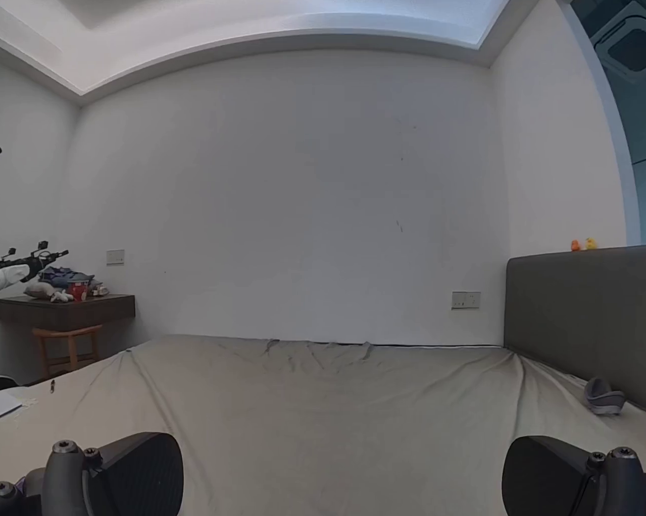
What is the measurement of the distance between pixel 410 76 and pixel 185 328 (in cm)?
207.8

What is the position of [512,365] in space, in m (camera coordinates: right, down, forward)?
(0.807, 0.442, 0.983)

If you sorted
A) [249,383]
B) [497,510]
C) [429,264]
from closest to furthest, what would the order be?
[497,510] < [249,383] < [429,264]

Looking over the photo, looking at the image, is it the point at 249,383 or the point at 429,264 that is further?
the point at 429,264

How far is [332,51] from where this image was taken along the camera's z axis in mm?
1615

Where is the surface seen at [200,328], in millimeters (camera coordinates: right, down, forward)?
(-715, 388, 1541)

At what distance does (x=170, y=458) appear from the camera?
0.229ft

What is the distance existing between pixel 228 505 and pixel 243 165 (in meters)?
1.591

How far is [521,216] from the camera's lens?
1326 millimetres

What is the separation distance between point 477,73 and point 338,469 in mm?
2262

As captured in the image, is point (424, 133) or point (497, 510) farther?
point (424, 133)

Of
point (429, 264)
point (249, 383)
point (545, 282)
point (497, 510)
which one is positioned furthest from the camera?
point (429, 264)

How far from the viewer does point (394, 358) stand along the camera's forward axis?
1.189m

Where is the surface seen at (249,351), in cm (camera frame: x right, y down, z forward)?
(-34.8, 42.9, 126.8)

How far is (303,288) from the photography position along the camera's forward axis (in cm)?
151.3

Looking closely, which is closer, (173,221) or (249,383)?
(249,383)

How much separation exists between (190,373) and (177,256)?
85.9cm

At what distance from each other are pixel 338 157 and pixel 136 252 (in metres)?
1.367

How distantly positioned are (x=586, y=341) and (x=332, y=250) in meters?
1.253

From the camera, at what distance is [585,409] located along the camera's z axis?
50.7 cm

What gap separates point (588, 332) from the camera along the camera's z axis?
2.328 feet

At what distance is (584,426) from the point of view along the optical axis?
43.3 centimetres

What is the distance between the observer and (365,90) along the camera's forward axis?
1.577m
